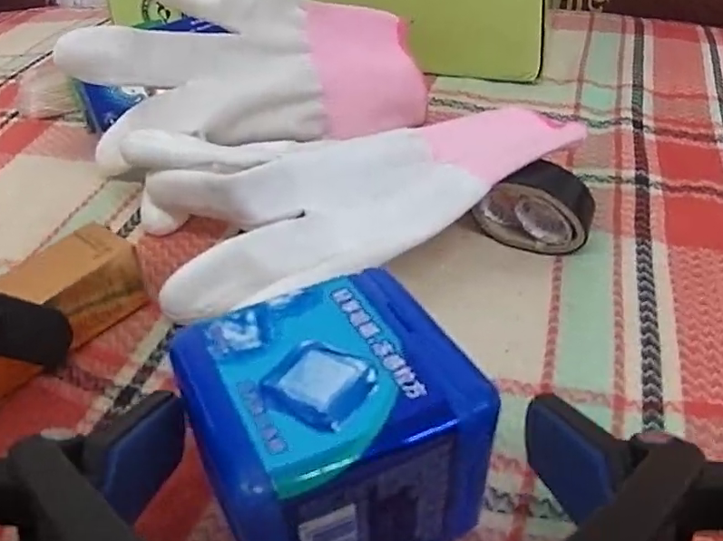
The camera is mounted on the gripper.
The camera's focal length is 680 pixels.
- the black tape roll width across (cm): 3.8
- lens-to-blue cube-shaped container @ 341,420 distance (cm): 11.1
